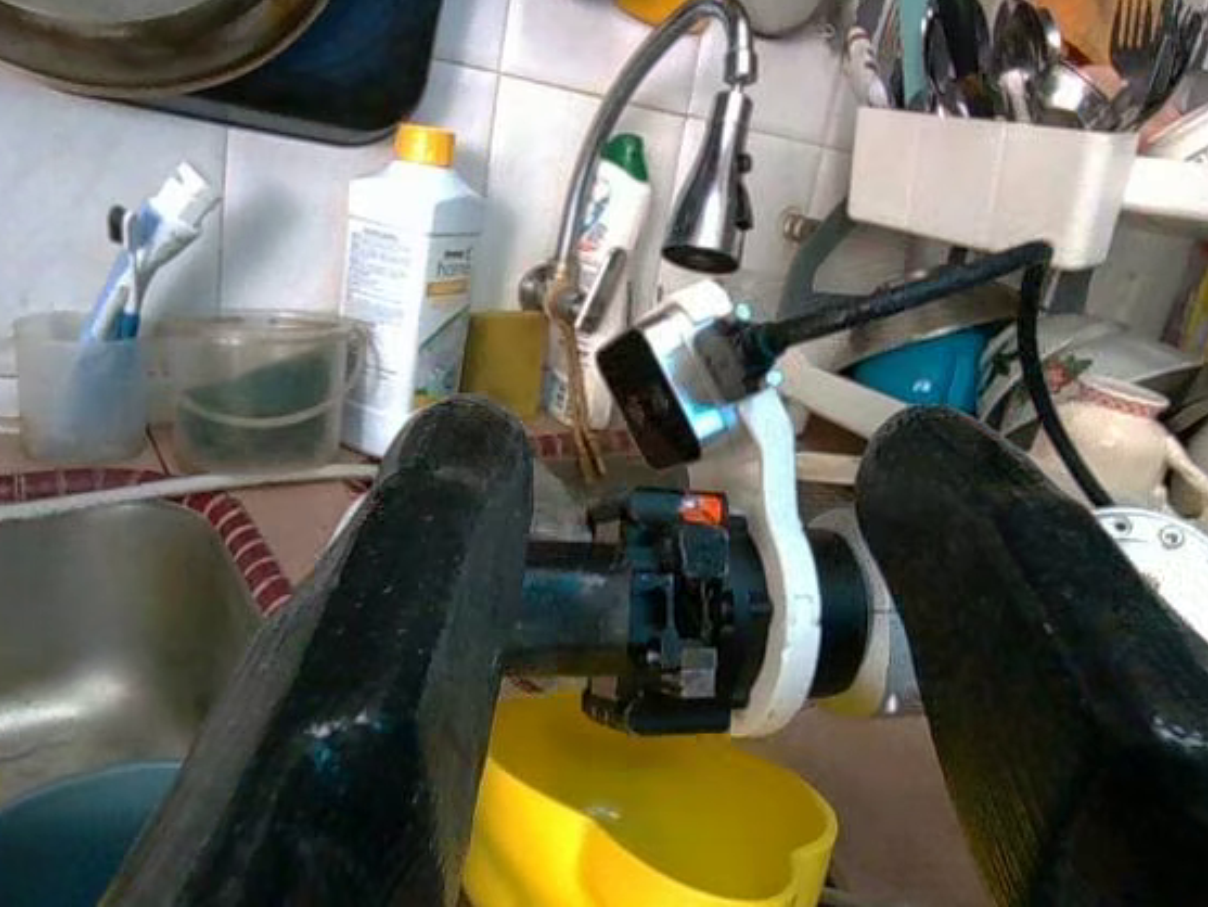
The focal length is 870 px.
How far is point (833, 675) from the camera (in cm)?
24.0
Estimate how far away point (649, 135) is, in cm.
78.5
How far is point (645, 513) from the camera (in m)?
0.222
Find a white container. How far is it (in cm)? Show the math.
Pixel: (413, 213)
Opposite edges: (342, 286), (470, 295)
Apparent span = √((470 − 342)² + (295 − 286)²) = 128 px
Physical span ≈ 8.7 cm
Distance from the camera = focal length × physical span / apparent span = 870 × 8.7 / 128 = 59.1 cm
